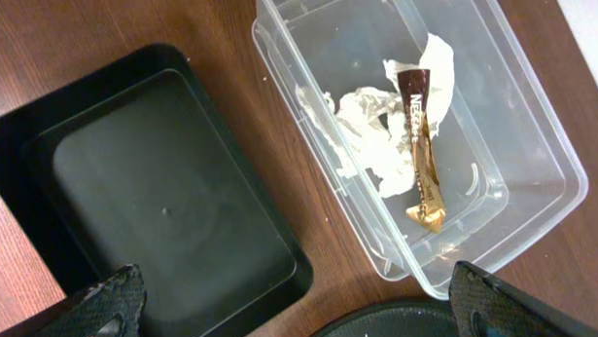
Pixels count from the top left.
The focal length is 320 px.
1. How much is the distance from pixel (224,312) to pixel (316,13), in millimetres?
335 mm
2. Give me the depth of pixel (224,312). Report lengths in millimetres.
319 mm
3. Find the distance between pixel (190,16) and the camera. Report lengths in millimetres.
331 mm
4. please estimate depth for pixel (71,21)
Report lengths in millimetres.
310 mm
